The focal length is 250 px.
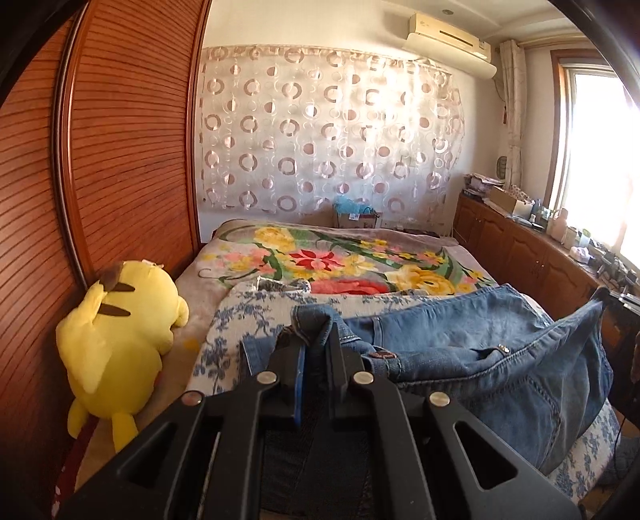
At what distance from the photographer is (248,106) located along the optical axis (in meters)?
1.567

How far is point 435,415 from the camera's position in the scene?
0.178 feet

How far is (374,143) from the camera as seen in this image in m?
1.767

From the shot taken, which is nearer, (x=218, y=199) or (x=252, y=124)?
(x=252, y=124)

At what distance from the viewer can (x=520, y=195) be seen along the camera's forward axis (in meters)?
1.374

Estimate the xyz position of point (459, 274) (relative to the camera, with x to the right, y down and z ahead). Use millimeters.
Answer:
(694, 43, 1069)

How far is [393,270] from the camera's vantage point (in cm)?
106.3

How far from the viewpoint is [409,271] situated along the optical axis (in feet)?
3.500

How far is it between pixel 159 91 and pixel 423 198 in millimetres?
2029

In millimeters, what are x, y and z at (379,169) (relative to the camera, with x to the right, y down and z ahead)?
(508, -797, 1879)

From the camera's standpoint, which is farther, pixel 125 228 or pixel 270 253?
pixel 270 253

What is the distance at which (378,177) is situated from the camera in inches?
75.30

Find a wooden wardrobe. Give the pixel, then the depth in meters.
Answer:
(132, 140), 0.513 meters

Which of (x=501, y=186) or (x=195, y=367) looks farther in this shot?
(x=501, y=186)

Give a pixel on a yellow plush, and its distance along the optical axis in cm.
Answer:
(120, 340), 34.8 cm

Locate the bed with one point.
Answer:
(440, 256)

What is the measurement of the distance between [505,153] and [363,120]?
1392 mm

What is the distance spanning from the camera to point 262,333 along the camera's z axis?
1.028 feet

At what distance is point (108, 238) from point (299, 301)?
0.570 m

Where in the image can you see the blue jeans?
(480, 344)

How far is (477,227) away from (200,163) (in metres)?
2.398
